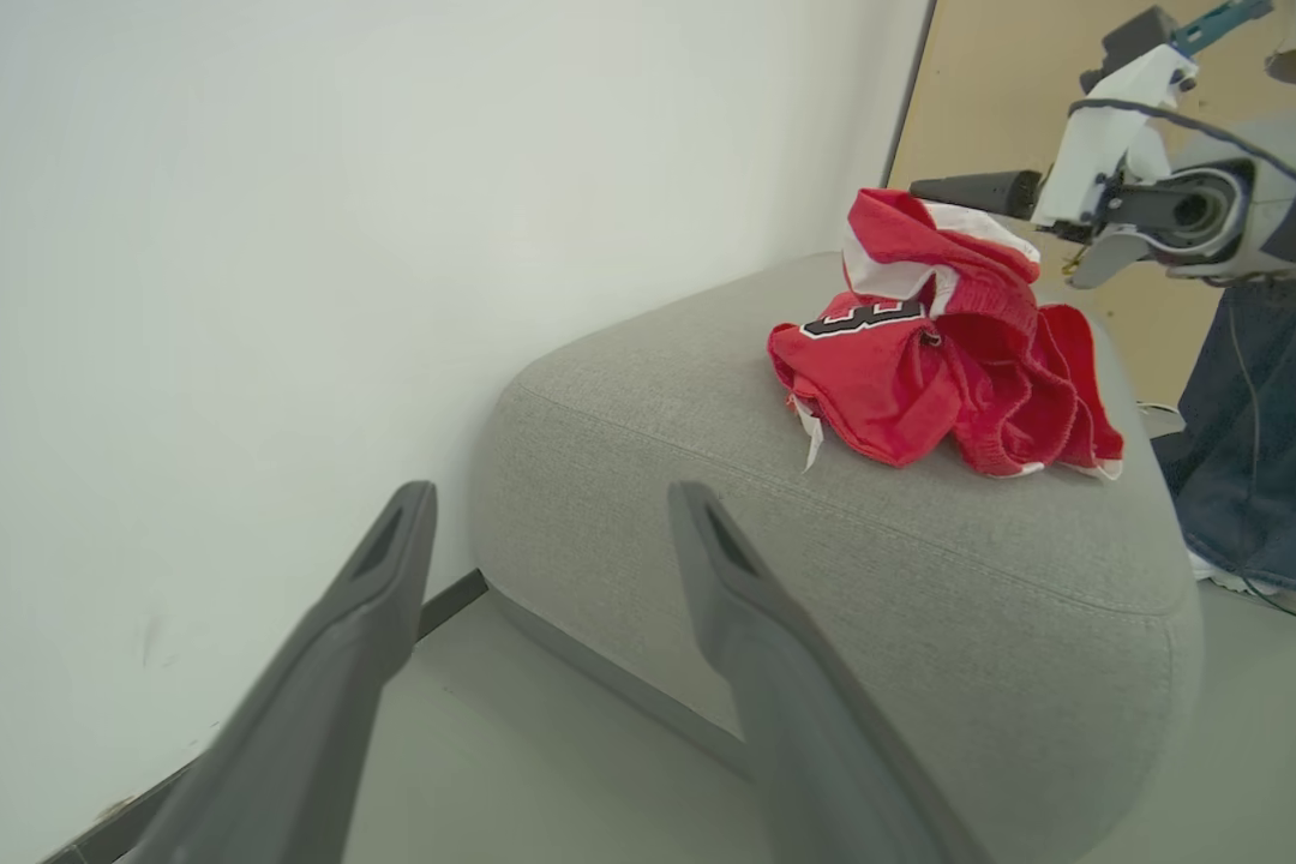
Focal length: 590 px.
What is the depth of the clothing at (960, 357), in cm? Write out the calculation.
True size ≈ 22.5 cm
Edges: (849, 287), (1120, 457)
Size in the image = √((1120 − 849)² + (457 − 287)²) = 320 px
Depth = focal length × true size / size in the image = 590 × 22.5 / 320 = 41.5 cm
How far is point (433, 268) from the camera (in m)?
0.50
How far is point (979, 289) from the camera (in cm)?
35.8
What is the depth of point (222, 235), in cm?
35.5
